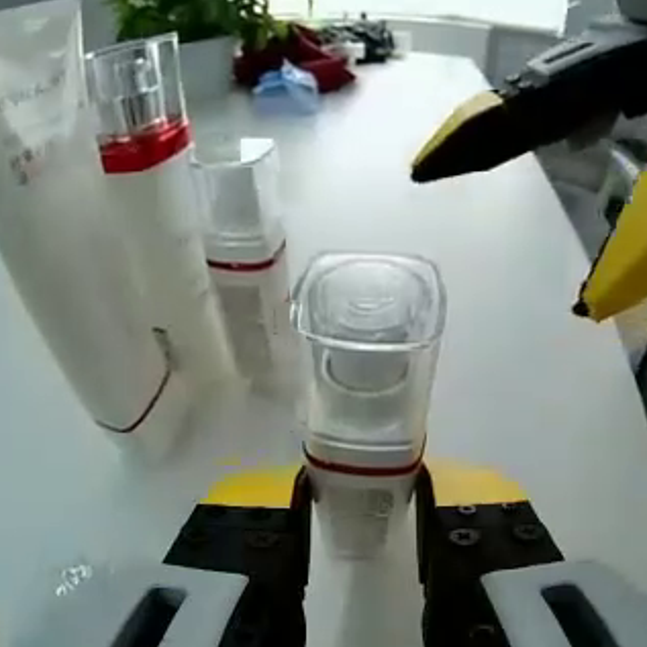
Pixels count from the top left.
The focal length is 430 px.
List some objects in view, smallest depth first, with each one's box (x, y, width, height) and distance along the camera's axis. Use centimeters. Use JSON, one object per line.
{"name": "white bottle with red band", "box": [292, 253, 153, 304], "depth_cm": 7.7}
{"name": "white bottle with red band", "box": [86, 35, 149, 351], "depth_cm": 13.7}
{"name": "white bottle with red band", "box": [194, 137, 102, 259], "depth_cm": 14.2}
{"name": "blue crumpled cloth", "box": [253, 61, 67, 53], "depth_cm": 63.7}
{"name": "dark red bag", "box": [235, 24, 120, 70], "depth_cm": 78.1}

